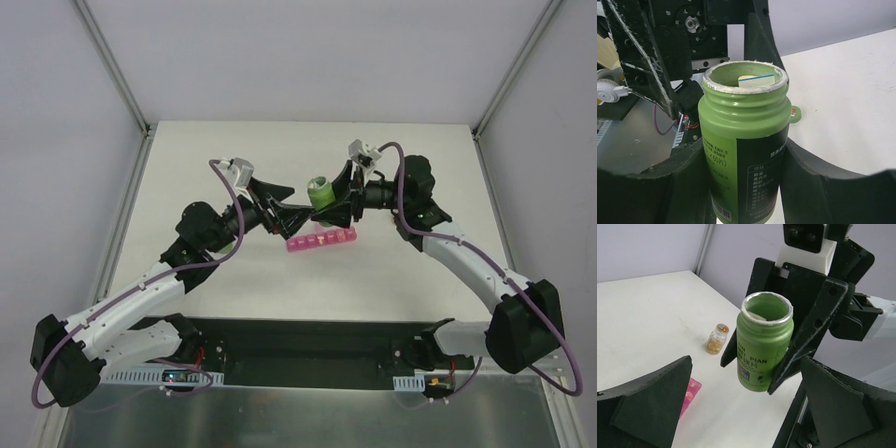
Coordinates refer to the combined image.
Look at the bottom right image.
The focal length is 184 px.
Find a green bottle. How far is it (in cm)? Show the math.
Pixel: (764, 347)
Edge pixels: (737, 341), (789, 341)
Size in the image = 789 - 737 = 52 px
Physical size ~ 4.6 cm
Distance from the camera = focal length * physical size / size in the image = 184 * 4.6 / 52 = 16.3 cm
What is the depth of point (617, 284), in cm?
60.3
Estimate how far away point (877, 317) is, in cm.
27.3
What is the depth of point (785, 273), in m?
0.208
